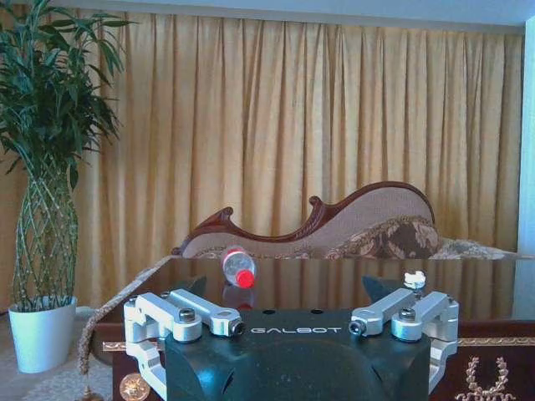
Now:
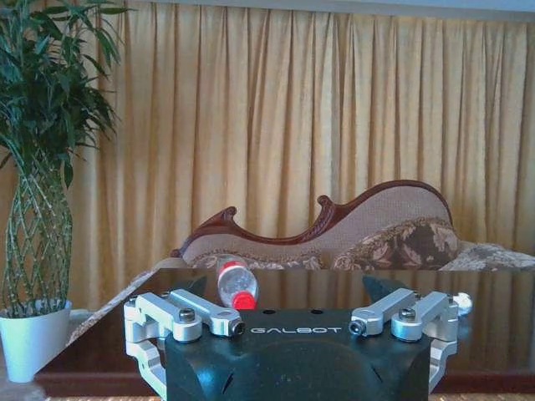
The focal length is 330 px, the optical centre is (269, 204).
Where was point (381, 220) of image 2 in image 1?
[368, 219]
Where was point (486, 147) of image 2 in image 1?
[468, 150]
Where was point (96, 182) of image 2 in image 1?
[98, 184]
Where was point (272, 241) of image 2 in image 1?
[267, 239]
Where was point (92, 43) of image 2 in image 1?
[96, 53]
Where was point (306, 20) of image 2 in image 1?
[298, 30]
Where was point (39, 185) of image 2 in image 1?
[48, 187]
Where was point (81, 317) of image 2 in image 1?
[84, 314]
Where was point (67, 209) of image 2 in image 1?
[73, 210]
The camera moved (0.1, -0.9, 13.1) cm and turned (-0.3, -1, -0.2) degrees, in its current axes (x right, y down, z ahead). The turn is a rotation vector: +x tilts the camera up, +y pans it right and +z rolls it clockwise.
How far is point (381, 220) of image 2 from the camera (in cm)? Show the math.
Match in image 1: (368, 219)
Lens distortion: small
Corrected for the turn = (368, 219) rotated by (0.3, 1, 0.2) degrees = (374, 218)
Disparity in x = 374 - 381 = -7 px, too small to triangulate
Depth ≈ 192.5 cm
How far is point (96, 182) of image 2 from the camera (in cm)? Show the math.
Match in image 1: (98, 184)
Lens distortion: small
Corrected for the turn = (98, 184) rotated by (0.3, 1, 0.2) degrees = (105, 182)
Disparity in x = 105 - 96 = 9 px, too small to triangulate
Depth ≈ 237.4 cm
